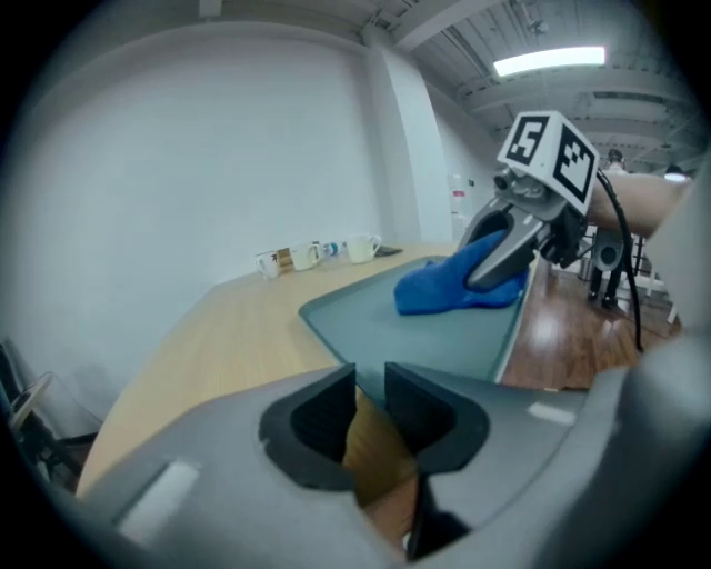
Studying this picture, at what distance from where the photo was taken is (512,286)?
141mm

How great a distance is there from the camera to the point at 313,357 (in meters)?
0.16

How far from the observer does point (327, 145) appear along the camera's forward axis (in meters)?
0.89

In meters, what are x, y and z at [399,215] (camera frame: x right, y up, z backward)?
(0.292, 0.516, -1.204)

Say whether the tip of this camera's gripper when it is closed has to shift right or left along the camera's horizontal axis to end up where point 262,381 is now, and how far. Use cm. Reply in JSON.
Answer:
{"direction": "left", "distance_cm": 10.1}

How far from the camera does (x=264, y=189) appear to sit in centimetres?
76.7

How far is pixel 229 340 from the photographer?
19.9cm

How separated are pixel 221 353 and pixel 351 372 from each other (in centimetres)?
19.1

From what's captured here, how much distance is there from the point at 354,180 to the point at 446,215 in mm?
783

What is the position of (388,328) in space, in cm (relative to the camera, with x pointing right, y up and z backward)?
(3.1, -5.2, -18.3)

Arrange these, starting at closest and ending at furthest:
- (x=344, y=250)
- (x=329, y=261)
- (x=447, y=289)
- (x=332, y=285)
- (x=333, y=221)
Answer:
1. (x=447, y=289)
2. (x=332, y=285)
3. (x=329, y=261)
4. (x=344, y=250)
5. (x=333, y=221)

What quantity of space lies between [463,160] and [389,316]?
2.75 m

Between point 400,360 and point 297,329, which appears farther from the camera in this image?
point 297,329

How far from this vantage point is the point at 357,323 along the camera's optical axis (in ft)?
0.67

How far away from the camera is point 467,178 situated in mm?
1889

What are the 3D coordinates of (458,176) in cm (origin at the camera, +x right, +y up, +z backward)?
(95.7, 105.2, -134.6)

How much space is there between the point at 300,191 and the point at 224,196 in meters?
0.42

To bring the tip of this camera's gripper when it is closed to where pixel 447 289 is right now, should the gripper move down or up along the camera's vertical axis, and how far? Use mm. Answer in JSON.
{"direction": "up", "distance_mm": 46}

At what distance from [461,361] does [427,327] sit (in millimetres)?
54

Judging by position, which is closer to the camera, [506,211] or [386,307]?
[506,211]

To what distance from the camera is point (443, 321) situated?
173 mm

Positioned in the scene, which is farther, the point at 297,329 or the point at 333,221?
the point at 333,221

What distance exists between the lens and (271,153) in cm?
73.4

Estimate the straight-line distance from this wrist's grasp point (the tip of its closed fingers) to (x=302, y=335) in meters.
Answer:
0.12

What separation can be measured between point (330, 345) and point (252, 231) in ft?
2.92

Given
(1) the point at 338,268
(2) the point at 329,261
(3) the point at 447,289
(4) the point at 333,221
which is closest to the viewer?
(3) the point at 447,289

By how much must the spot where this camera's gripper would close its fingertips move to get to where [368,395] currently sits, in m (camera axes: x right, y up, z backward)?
(-0.002, -0.034, -0.006)
